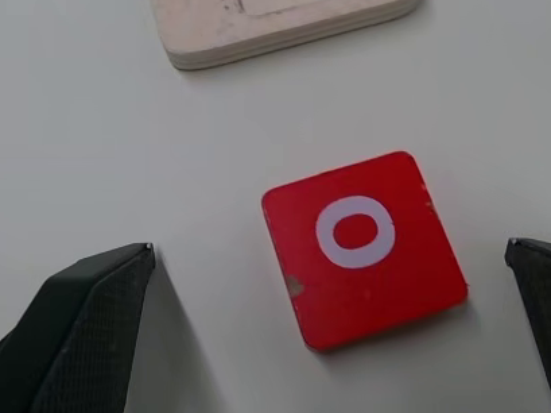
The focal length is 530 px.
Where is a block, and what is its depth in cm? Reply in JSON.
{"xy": [364, 247], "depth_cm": 9.4}
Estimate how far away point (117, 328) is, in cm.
8.0
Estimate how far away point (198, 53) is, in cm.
11.3
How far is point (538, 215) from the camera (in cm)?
10.4
